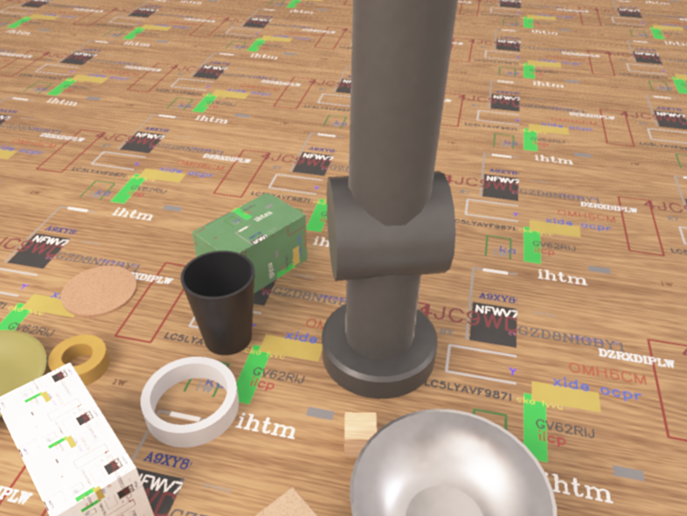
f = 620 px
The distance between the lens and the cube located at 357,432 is 57.5 cm.
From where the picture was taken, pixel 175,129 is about 108.1 cm away.
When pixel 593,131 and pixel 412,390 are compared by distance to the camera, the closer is pixel 412,390.
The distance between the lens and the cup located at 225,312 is 63.1 cm.
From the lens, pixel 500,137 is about 106.7 cm away.
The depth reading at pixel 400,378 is 62.1 cm.
